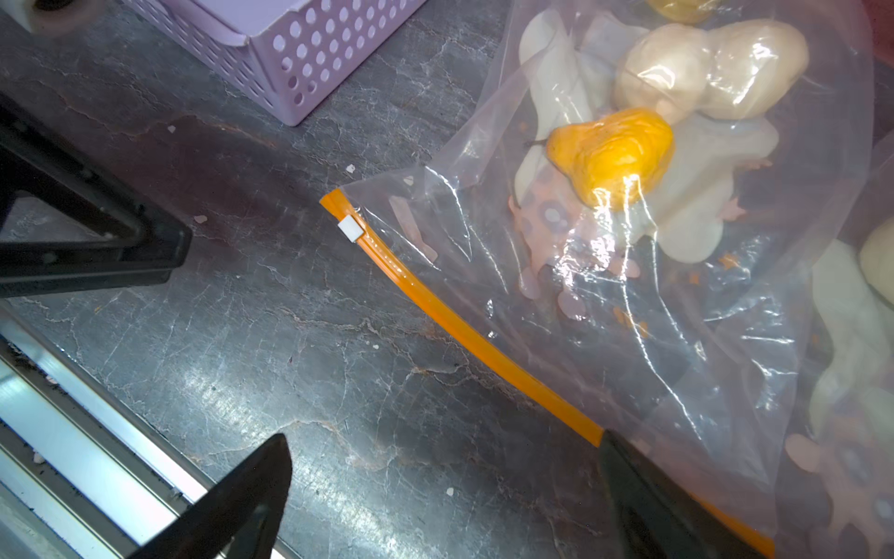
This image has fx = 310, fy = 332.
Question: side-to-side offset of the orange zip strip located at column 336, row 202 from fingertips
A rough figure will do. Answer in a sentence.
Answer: To be in line with the orange zip strip located at column 336, row 202, the fingertips should slide 8 cm to the left.

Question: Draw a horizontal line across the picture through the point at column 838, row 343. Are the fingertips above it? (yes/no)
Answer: No.

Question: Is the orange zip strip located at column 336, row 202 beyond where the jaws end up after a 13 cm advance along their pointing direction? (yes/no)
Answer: Yes.

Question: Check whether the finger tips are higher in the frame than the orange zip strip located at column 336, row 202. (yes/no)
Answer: No.

